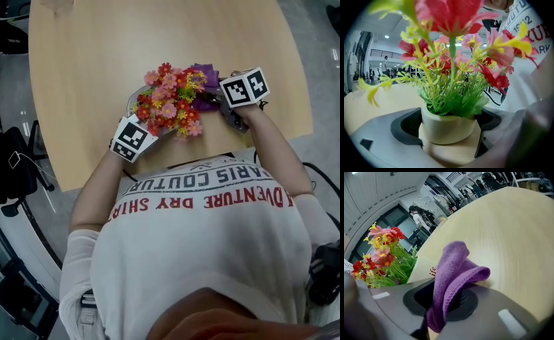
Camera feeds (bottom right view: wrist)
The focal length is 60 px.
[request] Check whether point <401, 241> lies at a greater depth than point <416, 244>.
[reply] No
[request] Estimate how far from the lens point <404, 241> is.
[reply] Roughly 1.82 metres from the viewpoint.
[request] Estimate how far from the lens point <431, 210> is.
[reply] Approximately 1.74 metres.
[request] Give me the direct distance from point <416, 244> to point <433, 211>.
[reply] 1.58 metres
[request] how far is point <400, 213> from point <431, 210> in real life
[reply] They're about 1.56 metres apart.
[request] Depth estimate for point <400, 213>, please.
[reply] About 1.58 metres from the camera.
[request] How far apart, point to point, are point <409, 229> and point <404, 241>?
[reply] 0.58 metres
